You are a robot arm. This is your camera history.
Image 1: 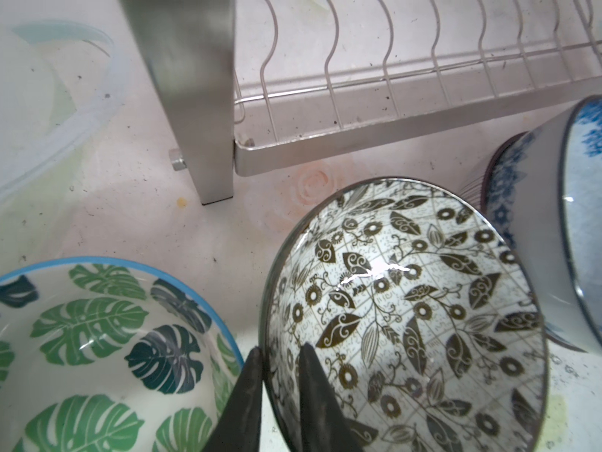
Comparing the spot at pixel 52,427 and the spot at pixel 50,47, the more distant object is the spot at pixel 50,47.
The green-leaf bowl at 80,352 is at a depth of 11.8cm.
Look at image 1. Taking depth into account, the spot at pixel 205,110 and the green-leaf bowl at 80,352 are 12.9cm apart.
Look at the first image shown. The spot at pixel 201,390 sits 12.6cm from the camera.
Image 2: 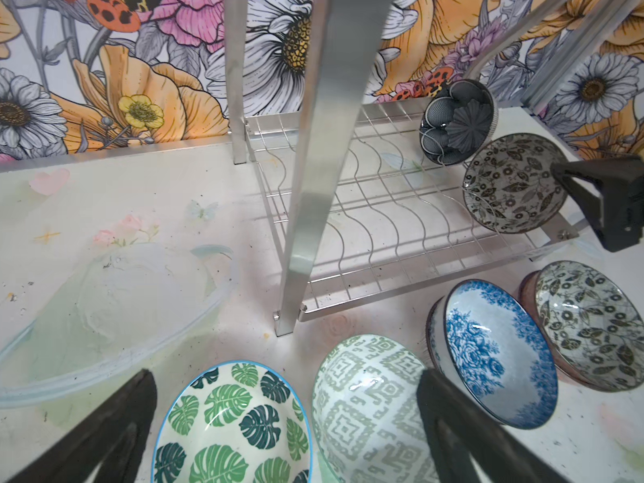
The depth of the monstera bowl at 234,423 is 25.4cm.
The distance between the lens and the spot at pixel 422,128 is 47.6cm.
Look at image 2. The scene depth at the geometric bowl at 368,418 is 28.2cm.
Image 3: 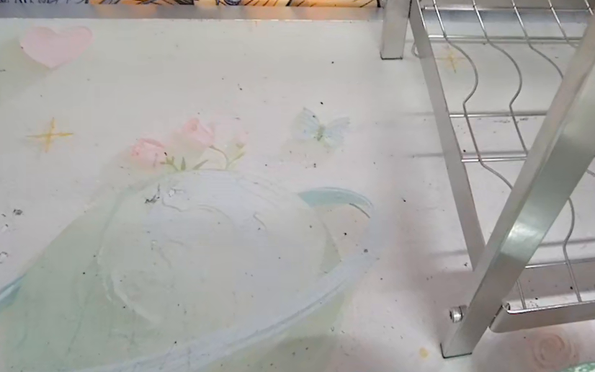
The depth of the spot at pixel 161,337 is 32.2cm.
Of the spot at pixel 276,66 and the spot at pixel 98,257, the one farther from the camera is the spot at pixel 276,66.
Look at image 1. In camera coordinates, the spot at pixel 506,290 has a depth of 12.1cm.
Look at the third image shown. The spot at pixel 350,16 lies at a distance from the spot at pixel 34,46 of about 26.3cm.
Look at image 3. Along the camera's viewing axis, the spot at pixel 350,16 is 48.7cm out.
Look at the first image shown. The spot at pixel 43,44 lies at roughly 14.3cm from the camera.
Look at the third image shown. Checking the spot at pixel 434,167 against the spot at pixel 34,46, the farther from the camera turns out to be the spot at pixel 34,46.
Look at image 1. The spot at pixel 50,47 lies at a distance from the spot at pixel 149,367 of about 18.9cm.
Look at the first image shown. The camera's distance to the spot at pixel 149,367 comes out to 12.6cm.
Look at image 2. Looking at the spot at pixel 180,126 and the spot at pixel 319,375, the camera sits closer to the spot at pixel 319,375.
